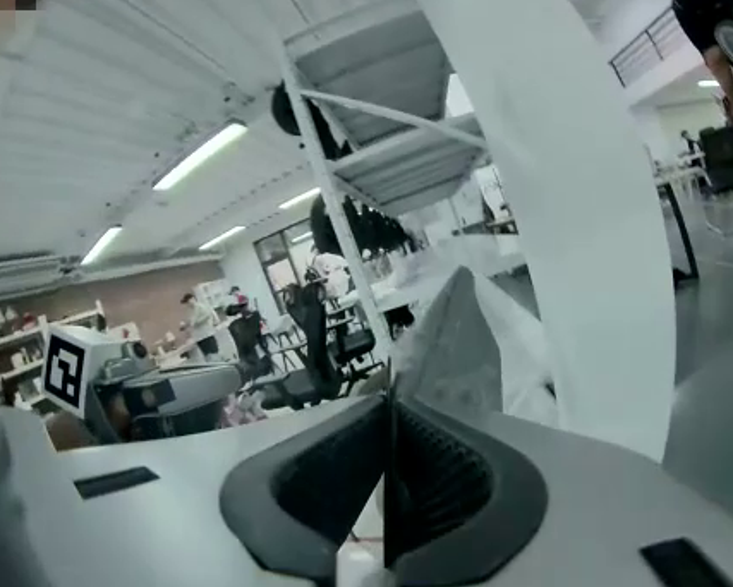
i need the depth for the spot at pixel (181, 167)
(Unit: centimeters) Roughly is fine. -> 203 cm.
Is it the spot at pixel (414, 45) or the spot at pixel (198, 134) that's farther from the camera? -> The spot at pixel (198, 134) is the farther one.
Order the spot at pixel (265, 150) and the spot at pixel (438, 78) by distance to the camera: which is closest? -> The spot at pixel (438, 78) is in front.
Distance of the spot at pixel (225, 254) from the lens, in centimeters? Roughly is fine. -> Depth: 443 cm.
